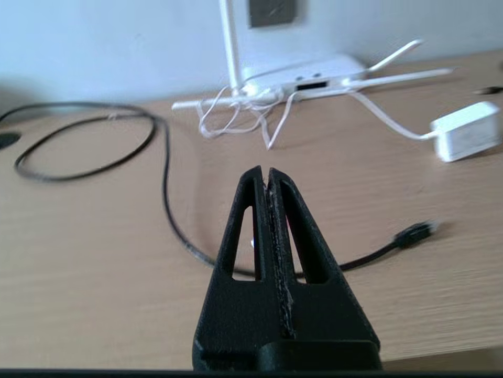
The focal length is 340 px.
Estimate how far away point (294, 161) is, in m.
0.441
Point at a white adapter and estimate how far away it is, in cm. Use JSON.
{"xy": [467, 132], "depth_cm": 37.0}
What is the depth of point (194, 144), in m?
0.507
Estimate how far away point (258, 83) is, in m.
0.600
